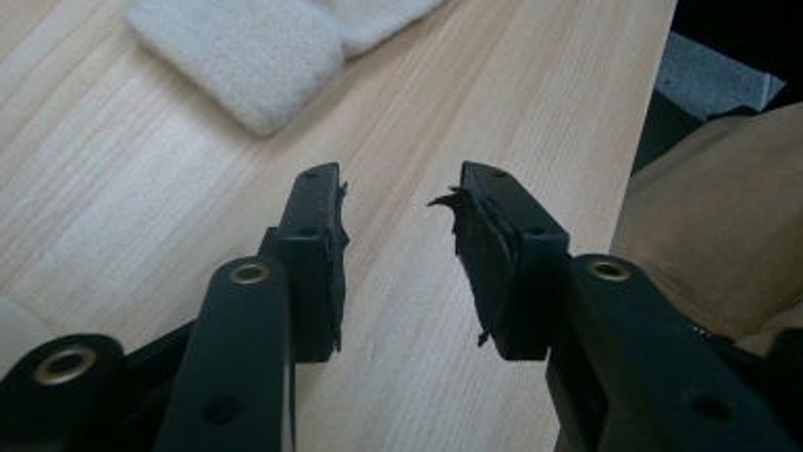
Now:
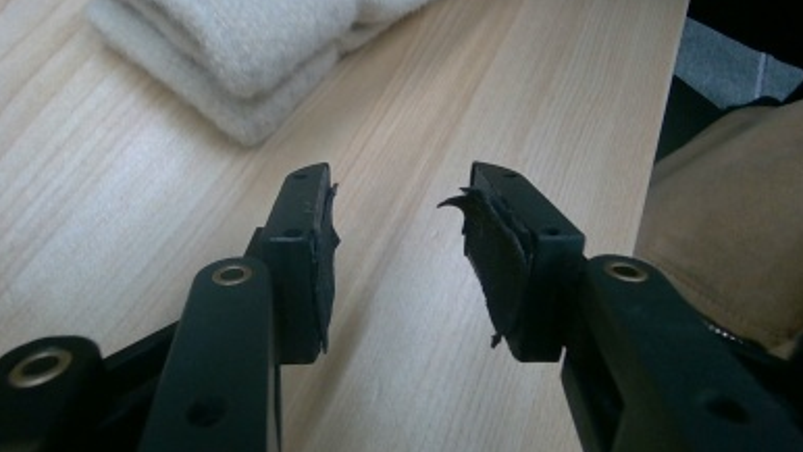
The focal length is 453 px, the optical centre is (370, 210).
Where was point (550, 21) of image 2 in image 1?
[540, 31]
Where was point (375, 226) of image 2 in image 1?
[374, 207]
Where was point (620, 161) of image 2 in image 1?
[603, 157]
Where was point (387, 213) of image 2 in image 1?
[385, 196]
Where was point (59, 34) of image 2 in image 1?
[98, 32]
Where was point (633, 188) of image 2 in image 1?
[614, 182]
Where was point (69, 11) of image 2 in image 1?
[107, 13]
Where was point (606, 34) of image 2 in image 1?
[593, 43]
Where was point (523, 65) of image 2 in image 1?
[514, 69]
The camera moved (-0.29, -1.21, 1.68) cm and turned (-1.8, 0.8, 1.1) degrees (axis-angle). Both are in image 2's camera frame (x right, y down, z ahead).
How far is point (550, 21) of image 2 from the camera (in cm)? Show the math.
Match in image 1: (540, 31)
Lens distortion: small
Without the rotation = (540, 31) rotated by (1.8, -0.8, -1.1) degrees = (531, 12)
Parallax in x = 531 - 550 = -19 px
Pixels from centre = 531 - 370 = 161 px
Depth = (focal length * move right - pixels from centre * move ahead) / parallax = (453 * (-0.29) - 161 * 1.68) / (-19) = (-131.37 - 270.48) / (-19) = -401.85 / (-19) = 21.2 cm
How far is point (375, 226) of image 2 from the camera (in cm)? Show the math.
Match in image 1: (374, 207)
Lens distortion: small
Without the rotation = (374, 207) rotated by (1.8, -0.8, -1.1) degrees = (367, 193)
Parallax in y = 193 - 226 = -33 px
Pixels from centre = 193 - 210 = -17 px
Depth = (focal length * move down - pixels from centre * move ahead) / parallax = (453 * (-1.21) - (-17) * 1.68) / (-33) = (-548.13 - (-28.56)) / (-33) = -519.57 / (-33) = 15.7 cm
